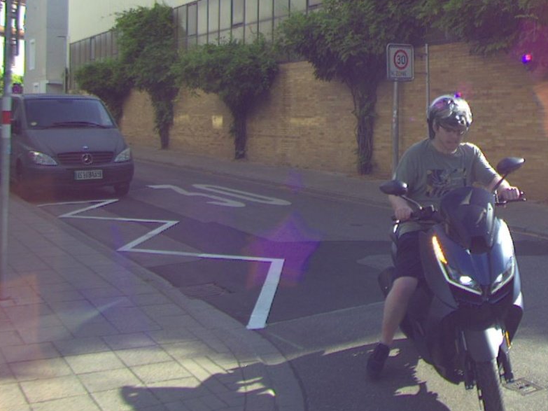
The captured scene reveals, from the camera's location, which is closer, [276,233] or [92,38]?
[276,233]

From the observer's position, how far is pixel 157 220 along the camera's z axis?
1019 centimetres

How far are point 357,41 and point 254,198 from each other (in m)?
4.15

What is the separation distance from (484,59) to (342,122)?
16.3 feet

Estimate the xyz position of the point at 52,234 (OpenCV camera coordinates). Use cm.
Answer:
(-255, 30, 869)

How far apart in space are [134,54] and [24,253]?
67.2 feet

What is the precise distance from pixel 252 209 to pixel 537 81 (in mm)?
5310

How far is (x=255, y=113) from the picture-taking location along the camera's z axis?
68.6 feet

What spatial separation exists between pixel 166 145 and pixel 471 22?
17.5m

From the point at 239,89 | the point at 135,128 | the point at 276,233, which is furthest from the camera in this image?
the point at 135,128

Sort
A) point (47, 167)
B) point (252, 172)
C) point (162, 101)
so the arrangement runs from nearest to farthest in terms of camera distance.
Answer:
point (47, 167), point (252, 172), point (162, 101)

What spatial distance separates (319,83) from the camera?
17.7 meters

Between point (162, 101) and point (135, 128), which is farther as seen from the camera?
point (135, 128)

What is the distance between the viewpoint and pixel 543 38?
11.1 metres

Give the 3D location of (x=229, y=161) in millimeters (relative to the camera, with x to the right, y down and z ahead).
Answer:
(-1288, -1272, 20797)

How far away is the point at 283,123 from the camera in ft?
63.8

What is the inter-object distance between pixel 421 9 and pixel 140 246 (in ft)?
22.0

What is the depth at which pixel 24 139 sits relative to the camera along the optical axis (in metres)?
12.9

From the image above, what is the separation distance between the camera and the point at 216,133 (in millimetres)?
23421

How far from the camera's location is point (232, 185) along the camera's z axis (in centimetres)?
1506

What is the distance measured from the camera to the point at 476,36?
1261 centimetres

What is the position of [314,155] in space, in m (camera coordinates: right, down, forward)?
(1.07, -1.25, 18.11)
